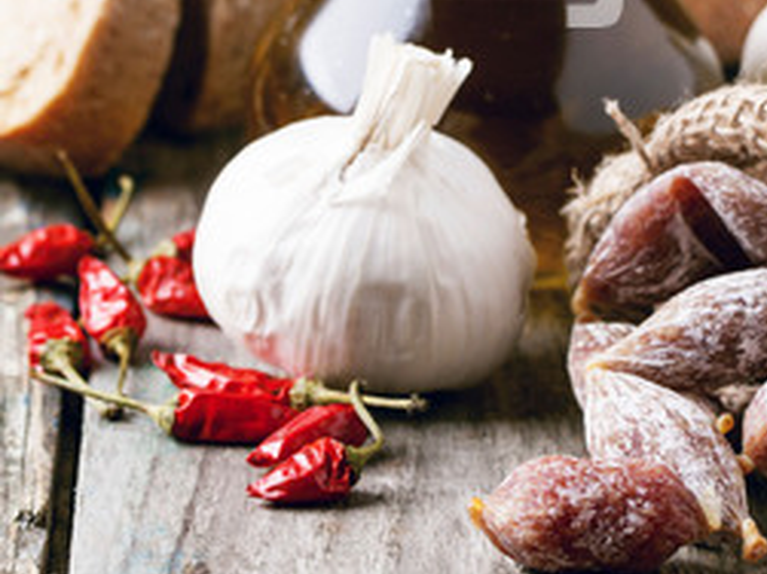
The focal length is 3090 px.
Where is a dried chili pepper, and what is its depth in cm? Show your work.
Pixel: (270, 383)
Endpoints: (154, 361), (426, 407)
Size in the image = √((426 - 154)² + (407 - 361)²) = 276 px
Real size ≈ 5.0 cm
Depth = focal length · real size / size in the image = 3090 · 5.0 / 276 = 56.0 cm
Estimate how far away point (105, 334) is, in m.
0.58
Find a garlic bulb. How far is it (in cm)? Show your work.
Pixel: (368, 239)
Endpoints: (197, 264), (524, 218)
Size in the image = √((524 - 197)² + (264 - 218)²) = 330 px
Real size ≈ 5.9 cm
Depth = focal length · real size / size in the image = 3090 · 5.9 / 330 = 55.2 cm
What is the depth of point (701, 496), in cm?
50.6
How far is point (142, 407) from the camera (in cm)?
54.8
